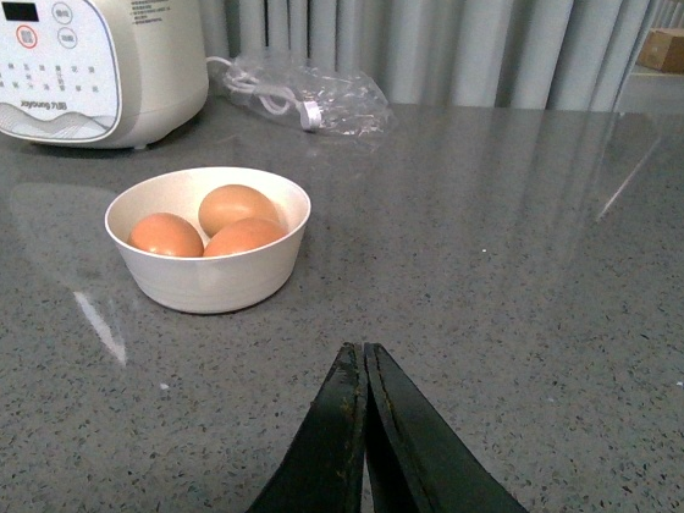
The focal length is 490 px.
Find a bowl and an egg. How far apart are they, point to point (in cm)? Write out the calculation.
Bowl: at (221, 283), depth ≈ 25.2 cm
Egg: at (161, 232), depth ≈ 26.8 cm
Gap across the image ≈ 4.5 cm
Depth gap = 26.8 - 25.2 = 1.6 cm
Total distance = √(gap across the image² + depth gap²) = √(4.5² + 1.6²) = 4.8 cm
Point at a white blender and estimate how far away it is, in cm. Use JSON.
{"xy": [81, 45], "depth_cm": 40.8}
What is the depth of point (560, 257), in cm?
33.7
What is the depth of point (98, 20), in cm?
39.7
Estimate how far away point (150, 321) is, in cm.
27.0
